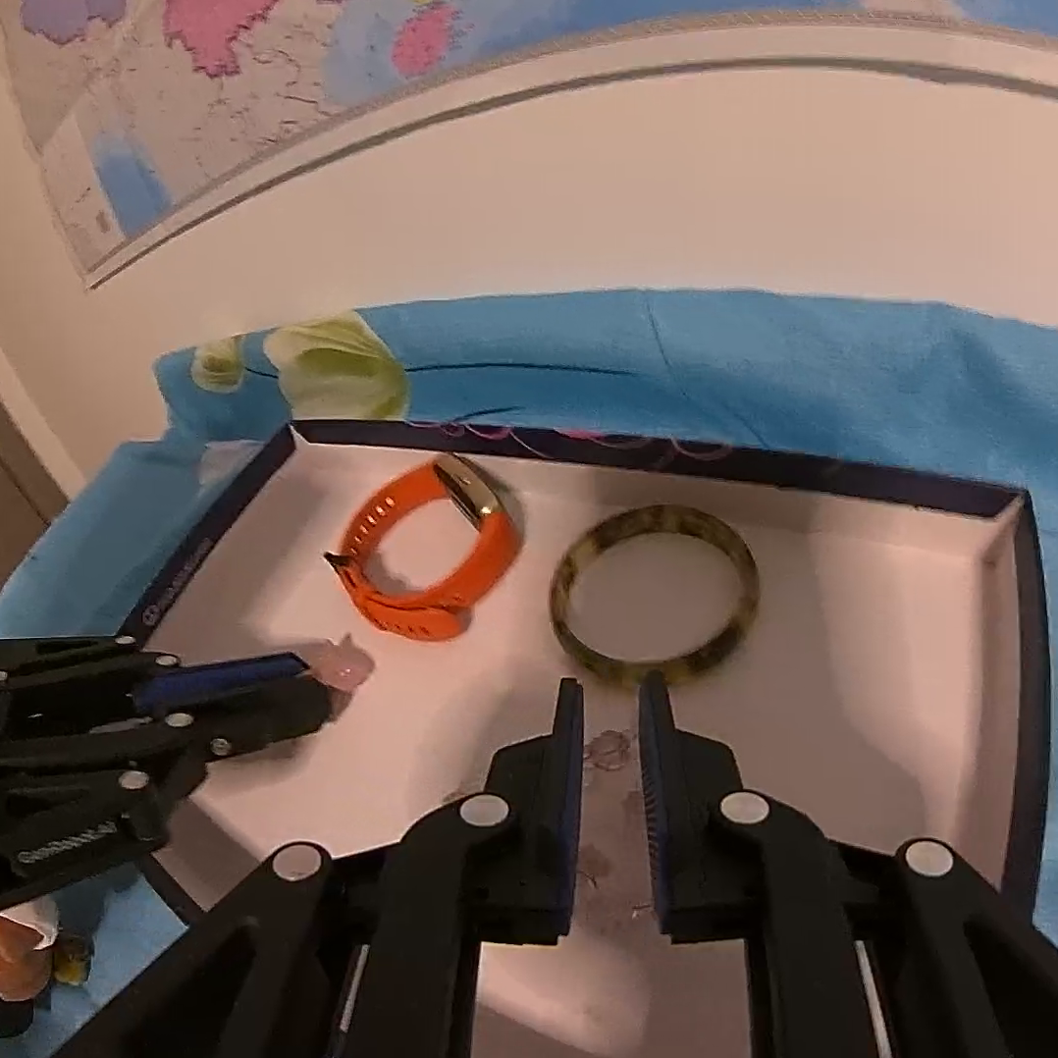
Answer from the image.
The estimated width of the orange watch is 0.059 m.
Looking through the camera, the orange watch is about 0.177 m away.
